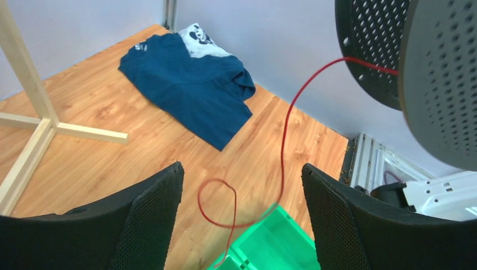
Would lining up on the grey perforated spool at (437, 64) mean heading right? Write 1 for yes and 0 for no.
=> 1
